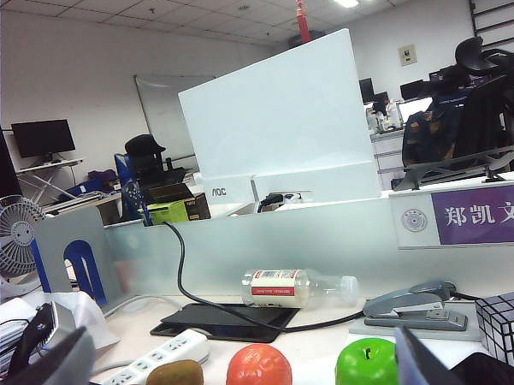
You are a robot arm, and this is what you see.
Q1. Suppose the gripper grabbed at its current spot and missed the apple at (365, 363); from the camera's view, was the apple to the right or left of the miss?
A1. right

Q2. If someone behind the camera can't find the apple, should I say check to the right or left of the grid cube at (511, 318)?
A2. left

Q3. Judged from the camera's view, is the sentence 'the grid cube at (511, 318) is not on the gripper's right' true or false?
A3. false

